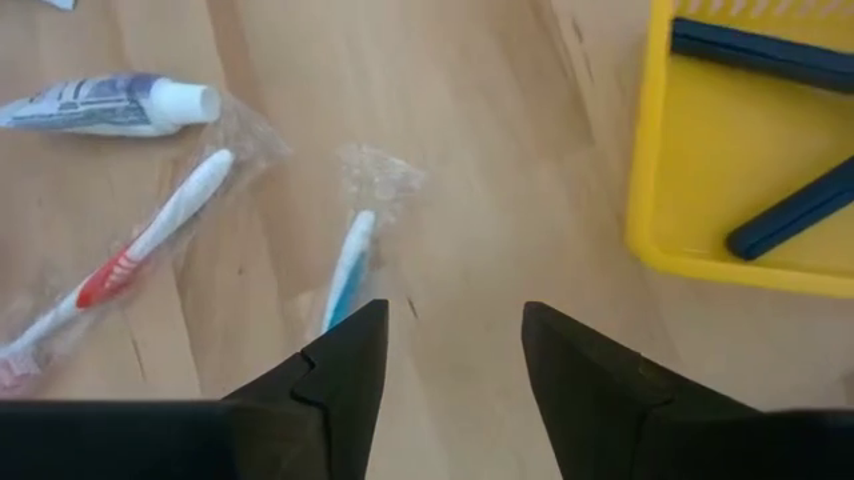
For the toothbrush located at [111, 279] versus the yellow tray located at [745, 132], the item nearer the tool tip is the yellow tray.
